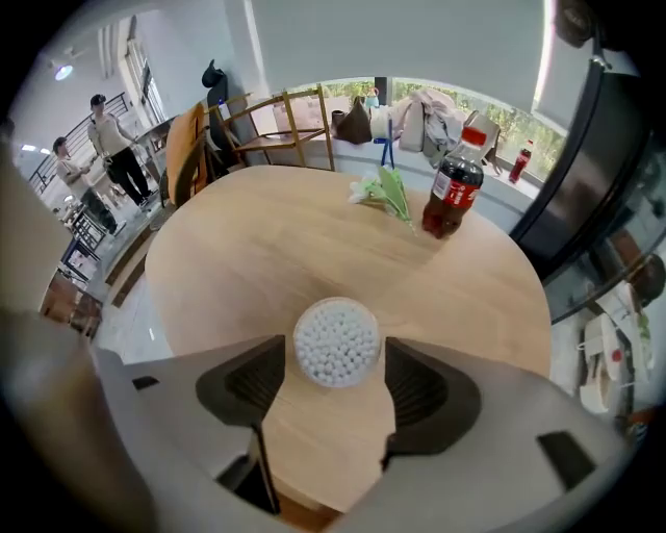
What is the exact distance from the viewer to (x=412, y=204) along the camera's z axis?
27.4cm

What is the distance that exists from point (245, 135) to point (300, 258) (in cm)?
150.3

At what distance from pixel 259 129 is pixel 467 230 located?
1.478m

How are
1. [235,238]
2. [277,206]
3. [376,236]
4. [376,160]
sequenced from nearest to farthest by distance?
[376,236]
[235,238]
[277,206]
[376,160]

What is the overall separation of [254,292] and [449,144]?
0.905 metres

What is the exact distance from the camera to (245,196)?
1.202 feet

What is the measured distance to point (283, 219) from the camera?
28.9 cm

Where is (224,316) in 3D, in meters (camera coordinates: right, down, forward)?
(-0.155, 0.076, 0.188)

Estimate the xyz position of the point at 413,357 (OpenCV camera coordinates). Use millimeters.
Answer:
(36, 43, 60)

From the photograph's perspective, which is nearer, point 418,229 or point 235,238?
point 418,229

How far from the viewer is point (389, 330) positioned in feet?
0.536

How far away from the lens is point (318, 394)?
134 mm

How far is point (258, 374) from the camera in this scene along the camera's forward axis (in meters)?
0.061

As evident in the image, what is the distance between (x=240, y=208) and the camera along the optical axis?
334 mm

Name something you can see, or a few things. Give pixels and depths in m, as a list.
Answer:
- cola bottle [454, 187]: 0.151 m

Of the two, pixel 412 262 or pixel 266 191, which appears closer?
pixel 412 262

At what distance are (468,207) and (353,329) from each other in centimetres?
21.5

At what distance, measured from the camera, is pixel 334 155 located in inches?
34.91
